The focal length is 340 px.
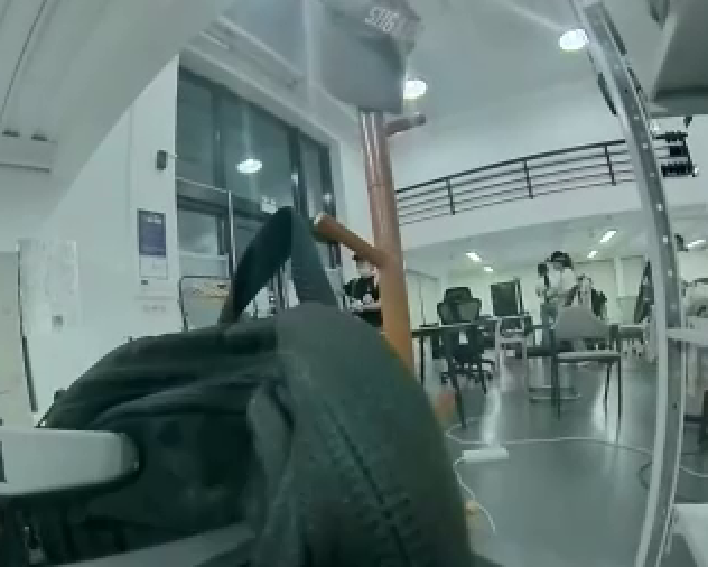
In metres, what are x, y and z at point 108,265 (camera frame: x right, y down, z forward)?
(-2.062, -0.225, 2.502)

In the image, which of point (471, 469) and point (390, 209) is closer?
point (390, 209)

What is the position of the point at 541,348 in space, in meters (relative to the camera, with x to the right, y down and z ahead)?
(1.505, 0.475, 2.481)

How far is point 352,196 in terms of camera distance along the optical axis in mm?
6198

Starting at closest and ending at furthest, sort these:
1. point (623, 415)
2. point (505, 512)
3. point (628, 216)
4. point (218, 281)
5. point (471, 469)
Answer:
point (505, 512), point (471, 469), point (623, 415), point (218, 281), point (628, 216)

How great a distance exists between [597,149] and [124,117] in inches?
251.43

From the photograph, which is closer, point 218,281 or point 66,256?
point 66,256

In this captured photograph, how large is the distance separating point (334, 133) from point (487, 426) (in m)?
5.557

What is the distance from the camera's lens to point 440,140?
5.992m

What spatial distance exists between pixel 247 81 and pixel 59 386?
14.566 feet

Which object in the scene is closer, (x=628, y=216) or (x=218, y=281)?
(x=218, y=281)

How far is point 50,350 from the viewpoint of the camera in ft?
6.249

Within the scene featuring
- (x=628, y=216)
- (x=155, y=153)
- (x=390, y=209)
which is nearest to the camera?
(x=390, y=209)

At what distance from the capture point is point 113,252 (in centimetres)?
255.8

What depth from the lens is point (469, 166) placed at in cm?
580.1

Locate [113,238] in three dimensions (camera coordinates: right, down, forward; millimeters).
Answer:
(-2068, -462, 2583)

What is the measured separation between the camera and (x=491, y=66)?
183.89 inches

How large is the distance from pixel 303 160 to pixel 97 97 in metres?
4.238

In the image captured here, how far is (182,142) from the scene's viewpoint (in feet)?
12.267

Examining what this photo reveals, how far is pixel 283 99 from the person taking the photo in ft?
16.445

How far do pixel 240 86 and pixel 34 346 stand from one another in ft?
13.920

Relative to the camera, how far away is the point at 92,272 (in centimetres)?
236.5

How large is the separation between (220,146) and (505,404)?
14.748ft
